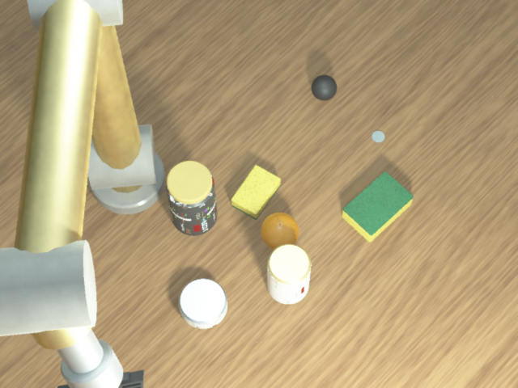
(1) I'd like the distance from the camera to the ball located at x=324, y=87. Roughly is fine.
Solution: It's 2.0 m away.
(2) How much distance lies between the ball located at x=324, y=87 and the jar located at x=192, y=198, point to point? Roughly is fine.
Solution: Best guess: 0.4 m.
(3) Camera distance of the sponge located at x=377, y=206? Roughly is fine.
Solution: Roughly 1.9 m from the viewpoint.
